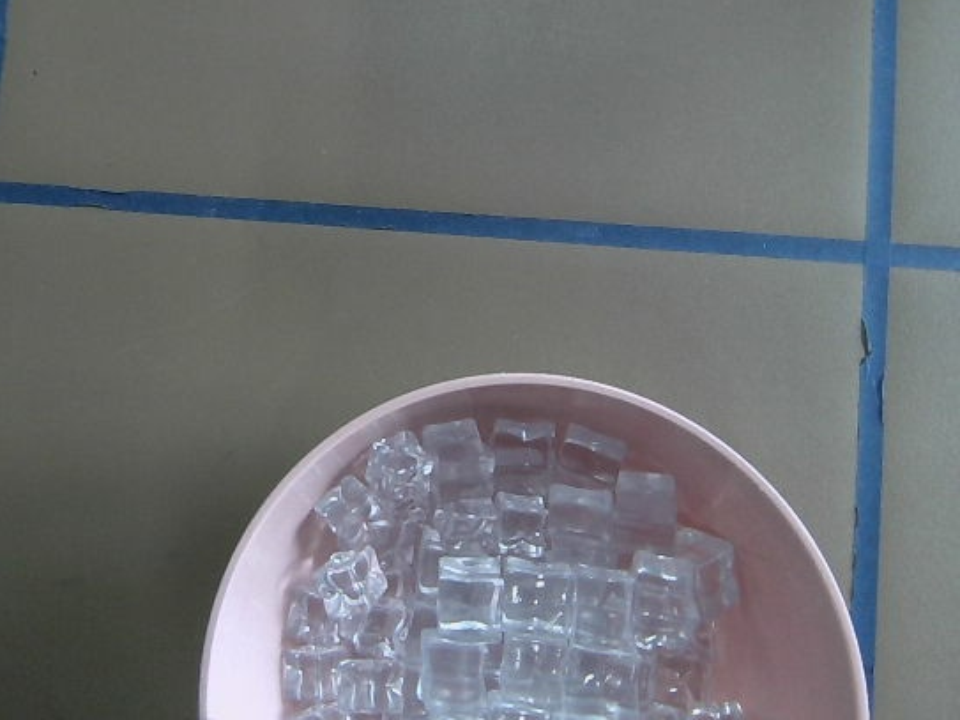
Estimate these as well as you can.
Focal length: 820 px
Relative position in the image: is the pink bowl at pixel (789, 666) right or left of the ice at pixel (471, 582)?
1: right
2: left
1
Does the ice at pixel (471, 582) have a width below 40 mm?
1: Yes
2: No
1
